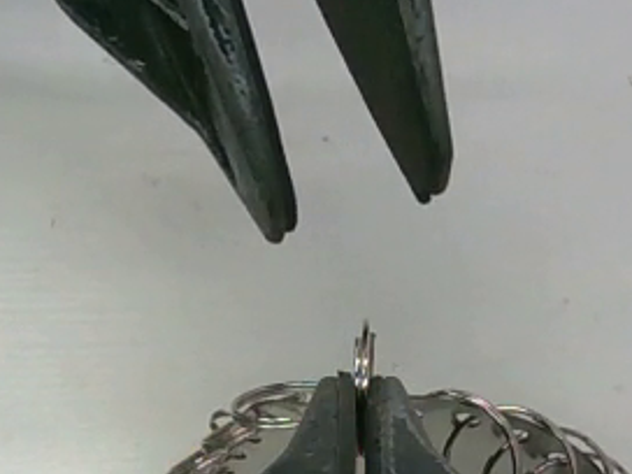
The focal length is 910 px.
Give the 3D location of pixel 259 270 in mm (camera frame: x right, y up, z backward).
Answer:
(-22, -14, -368)

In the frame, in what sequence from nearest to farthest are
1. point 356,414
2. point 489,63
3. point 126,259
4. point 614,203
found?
point 356,414 < point 126,259 < point 614,203 < point 489,63

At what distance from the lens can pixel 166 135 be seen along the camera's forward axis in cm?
40.4

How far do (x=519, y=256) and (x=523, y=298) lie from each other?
0.067 feet

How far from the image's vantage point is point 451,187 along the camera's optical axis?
1.315 ft

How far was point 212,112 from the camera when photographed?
15.4 centimetres

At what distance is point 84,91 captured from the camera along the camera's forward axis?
41.5 centimetres

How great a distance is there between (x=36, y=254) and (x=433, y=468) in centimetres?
29.1

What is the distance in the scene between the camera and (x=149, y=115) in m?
0.410

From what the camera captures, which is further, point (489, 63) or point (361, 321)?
point (489, 63)

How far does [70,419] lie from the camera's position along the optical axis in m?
0.326

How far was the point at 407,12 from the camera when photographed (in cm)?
14.5

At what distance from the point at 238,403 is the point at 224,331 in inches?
1.52

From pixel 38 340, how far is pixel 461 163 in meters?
0.195

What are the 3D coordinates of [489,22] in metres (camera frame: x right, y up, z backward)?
(0.089, 0.109, -0.464)

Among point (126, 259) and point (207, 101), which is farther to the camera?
point (126, 259)

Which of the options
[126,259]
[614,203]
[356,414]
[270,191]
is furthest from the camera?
[614,203]

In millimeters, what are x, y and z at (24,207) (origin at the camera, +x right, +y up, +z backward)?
(-118, 11, -377)

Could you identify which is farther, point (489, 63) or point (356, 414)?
point (489, 63)

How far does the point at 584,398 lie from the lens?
345 millimetres

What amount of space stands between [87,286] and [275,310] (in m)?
0.073

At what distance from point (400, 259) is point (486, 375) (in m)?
0.061

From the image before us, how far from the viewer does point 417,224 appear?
0.387 m
